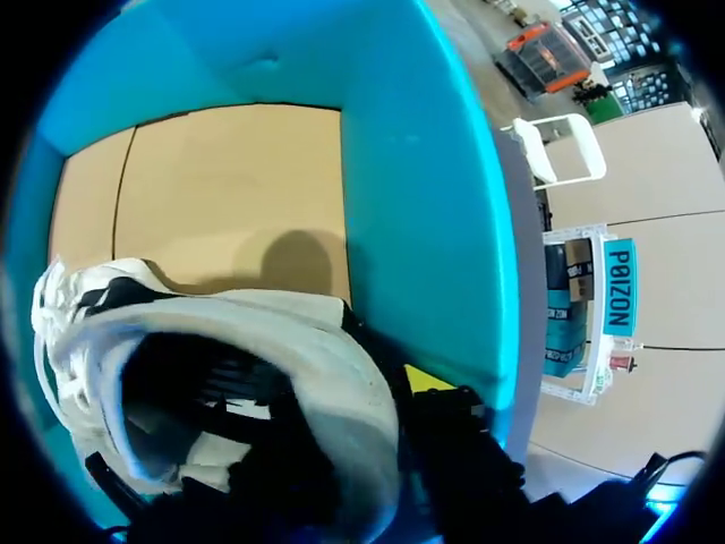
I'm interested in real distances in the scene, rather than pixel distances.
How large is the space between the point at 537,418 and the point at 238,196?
1.990m

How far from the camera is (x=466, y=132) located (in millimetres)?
62

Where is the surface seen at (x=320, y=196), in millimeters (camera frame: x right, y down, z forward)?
(-44, -63, 172)

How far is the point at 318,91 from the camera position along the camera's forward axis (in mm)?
151

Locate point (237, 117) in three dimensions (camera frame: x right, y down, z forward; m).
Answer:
(-0.119, -0.136, 0.141)

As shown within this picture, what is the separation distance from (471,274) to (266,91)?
0.676ft

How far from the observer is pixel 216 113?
13.2 cm

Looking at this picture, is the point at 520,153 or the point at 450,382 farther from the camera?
the point at 520,153

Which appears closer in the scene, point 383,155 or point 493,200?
point 493,200

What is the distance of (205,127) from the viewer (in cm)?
13.0

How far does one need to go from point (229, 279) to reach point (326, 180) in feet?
0.345

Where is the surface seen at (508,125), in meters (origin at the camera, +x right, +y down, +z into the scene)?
(1.165, -1.372, 1.573)

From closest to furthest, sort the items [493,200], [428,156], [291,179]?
[493,200], [428,156], [291,179]

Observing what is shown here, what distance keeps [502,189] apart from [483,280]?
0.028 m

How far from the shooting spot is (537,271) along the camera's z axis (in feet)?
0.968

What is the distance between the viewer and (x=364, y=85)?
4.83 inches

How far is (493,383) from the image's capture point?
64 millimetres

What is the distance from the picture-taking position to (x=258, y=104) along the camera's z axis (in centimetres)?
14.7

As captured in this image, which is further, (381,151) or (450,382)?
(381,151)

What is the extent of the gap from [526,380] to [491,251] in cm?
33.7

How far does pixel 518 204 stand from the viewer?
281 mm

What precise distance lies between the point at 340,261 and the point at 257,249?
0.205ft

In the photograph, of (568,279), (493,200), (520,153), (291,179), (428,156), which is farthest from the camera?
(568,279)
